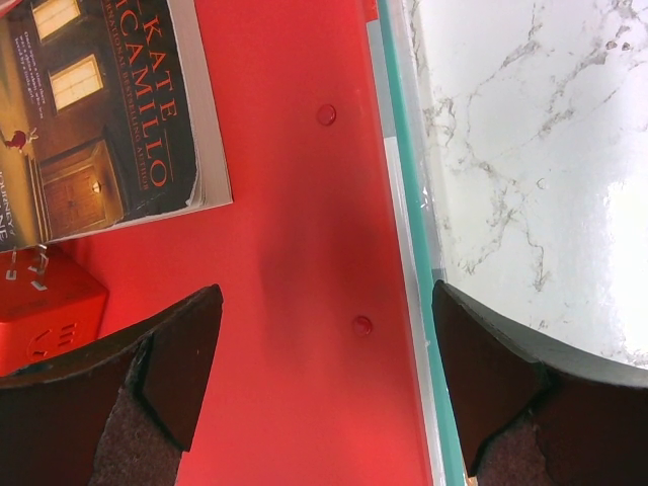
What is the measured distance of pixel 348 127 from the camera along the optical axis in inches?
6.06

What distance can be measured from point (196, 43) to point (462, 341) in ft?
0.542

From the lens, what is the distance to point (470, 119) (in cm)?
18.3

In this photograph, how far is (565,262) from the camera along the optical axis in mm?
181

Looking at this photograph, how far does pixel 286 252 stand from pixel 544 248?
4.67 inches

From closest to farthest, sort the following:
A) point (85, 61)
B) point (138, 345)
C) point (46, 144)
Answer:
point (138, 345) < point (85, 61) < point (46, 144)

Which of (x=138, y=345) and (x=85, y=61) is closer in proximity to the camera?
(x=138, y=345)

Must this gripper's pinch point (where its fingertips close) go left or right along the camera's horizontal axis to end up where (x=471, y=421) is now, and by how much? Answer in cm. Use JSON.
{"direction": "right", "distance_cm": 4.1}

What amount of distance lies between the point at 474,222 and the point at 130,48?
0.179m

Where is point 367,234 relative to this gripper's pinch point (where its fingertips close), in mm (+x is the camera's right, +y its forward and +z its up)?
(16, 9, 23)

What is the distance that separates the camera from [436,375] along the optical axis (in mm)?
161

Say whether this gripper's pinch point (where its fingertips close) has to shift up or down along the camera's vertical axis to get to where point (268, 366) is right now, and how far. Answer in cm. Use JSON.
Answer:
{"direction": "down", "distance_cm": 4.0}

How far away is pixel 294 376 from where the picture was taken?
0.186 m

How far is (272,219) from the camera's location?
0.177 m

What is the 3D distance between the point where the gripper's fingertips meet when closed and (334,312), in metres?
0.024

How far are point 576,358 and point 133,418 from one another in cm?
9.2

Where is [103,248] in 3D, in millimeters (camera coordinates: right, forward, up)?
(-138, 240, -2)

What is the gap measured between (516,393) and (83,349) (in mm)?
95

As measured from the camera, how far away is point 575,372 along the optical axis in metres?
0.069

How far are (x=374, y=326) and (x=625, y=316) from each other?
116 millimetres

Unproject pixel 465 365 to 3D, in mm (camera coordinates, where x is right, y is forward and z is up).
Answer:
(39, 113, -35)

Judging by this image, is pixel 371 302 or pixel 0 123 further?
pixel 0 123

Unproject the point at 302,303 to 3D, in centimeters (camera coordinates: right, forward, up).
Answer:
(-1.2, 17.8, -2.6)

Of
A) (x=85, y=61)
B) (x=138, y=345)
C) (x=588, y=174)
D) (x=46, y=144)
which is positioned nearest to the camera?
(x=138, y=345)

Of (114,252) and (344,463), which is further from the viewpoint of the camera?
(114,252)

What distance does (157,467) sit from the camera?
94 millimetres

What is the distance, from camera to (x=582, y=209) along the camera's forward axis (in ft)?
0.575
